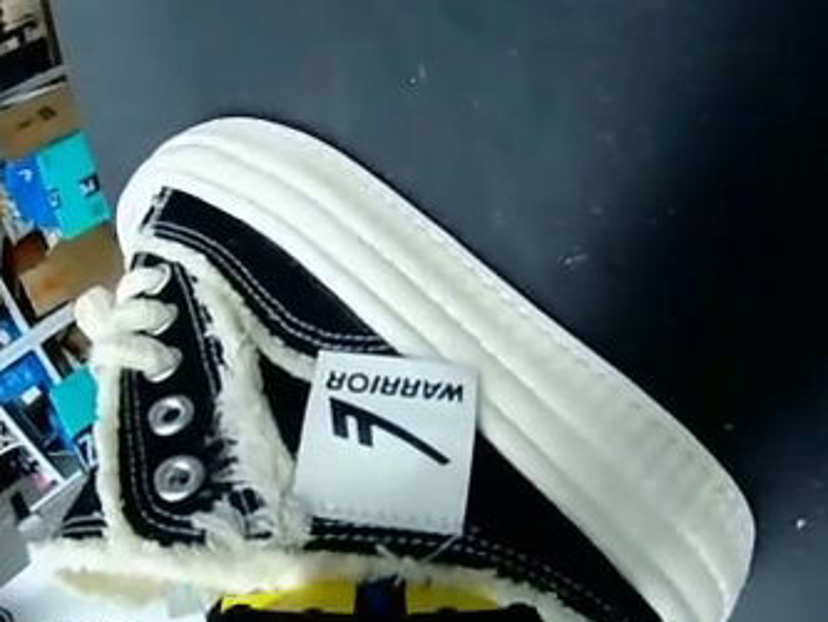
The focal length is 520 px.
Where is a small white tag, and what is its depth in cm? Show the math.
Position in the image: (391, 421)
Opposite edges: (375, 526), (397, 358)
Apparent size = sqrt((397 - 375)^2 + (526 - 358)^2) = 169 px
Actual size: about 3.3 cm
Distance = focal length * actual size / apparent size = 520 * 3.3 / 169 = 10.2 cm
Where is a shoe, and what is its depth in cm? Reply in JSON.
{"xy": [274, 255], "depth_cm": 13.1}
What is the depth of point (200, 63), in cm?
17.3
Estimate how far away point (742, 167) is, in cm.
6.6
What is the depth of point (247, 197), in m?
0.14
